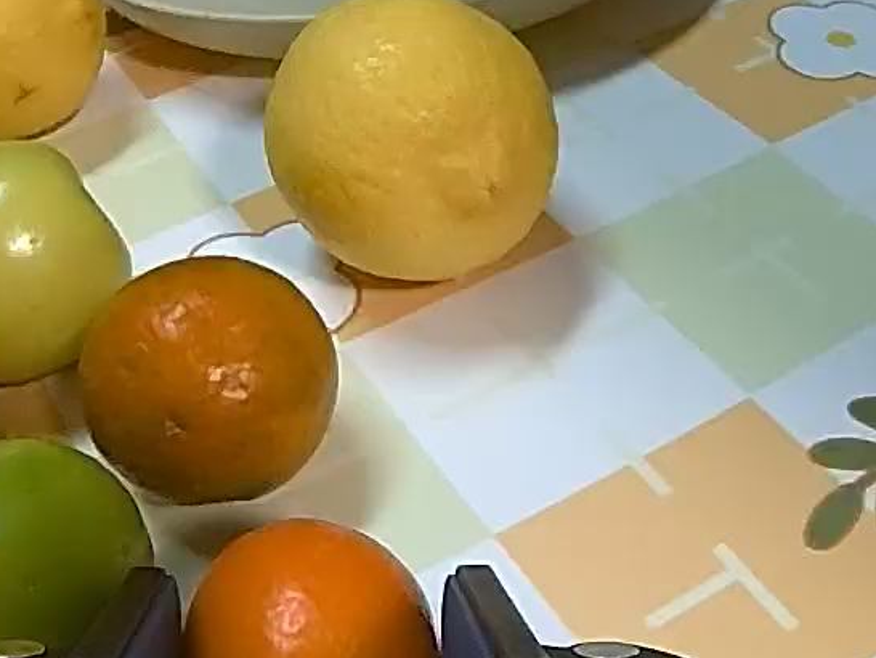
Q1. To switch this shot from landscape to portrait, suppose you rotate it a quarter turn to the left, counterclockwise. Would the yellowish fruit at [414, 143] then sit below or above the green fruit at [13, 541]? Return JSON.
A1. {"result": "above"}

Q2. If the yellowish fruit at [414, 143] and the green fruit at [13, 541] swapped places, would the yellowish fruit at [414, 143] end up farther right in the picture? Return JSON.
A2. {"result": "no"}

